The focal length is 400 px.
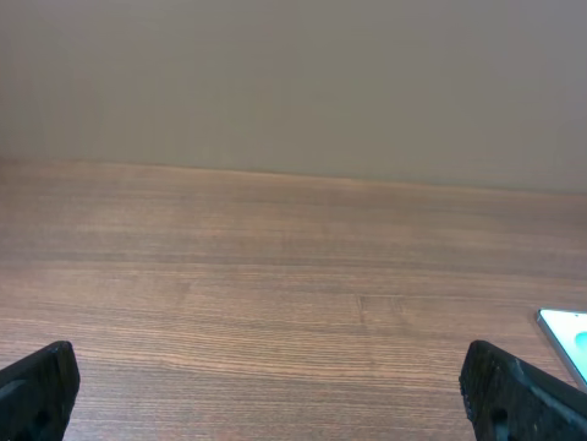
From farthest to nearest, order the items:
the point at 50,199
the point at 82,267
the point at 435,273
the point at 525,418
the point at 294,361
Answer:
1. the point at 50,199
2. the point at 435,273
3. the point at 82,267
4. the point at 294,361
5. the point at 525,418

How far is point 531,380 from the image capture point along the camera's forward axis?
7.4cm

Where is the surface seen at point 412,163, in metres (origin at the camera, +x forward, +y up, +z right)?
(0.635, 0.090, 0.187)

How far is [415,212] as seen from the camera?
0.554 meters

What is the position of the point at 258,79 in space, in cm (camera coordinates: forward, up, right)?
(56.8, 20.3, -5.1)

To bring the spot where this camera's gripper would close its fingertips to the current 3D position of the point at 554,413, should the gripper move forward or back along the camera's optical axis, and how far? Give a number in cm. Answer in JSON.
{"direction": "back", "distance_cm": 2.7}

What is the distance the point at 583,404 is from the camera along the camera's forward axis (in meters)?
0.065

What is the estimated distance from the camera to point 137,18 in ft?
1.725

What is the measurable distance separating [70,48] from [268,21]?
28.3cm

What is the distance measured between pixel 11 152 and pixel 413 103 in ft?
2.072

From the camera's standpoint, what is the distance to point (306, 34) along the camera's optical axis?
0.540 meters

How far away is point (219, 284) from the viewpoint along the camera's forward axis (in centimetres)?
38.3

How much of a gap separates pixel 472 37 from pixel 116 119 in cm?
52.1

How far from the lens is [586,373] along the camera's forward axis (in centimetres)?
32.5

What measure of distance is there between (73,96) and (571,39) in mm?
703

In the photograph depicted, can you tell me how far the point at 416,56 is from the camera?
55.6 centimetres

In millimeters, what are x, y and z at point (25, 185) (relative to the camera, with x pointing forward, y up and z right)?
(525, 48, -371)

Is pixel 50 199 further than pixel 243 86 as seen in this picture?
No

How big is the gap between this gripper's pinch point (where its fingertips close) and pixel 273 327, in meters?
0.253

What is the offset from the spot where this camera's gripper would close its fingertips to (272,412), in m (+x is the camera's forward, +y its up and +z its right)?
(0.177, -0.098, -0.009)

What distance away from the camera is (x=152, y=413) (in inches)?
10.24

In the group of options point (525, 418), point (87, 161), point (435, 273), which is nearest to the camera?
point (525, 418)

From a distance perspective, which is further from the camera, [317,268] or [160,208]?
[160,208]

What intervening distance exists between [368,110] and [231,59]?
0.212 meters

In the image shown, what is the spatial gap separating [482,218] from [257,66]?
37.7cm

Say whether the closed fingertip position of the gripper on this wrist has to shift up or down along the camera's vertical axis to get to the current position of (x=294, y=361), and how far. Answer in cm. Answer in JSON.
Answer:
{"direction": "down", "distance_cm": 7.7}

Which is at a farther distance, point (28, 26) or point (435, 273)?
point (28, 26)
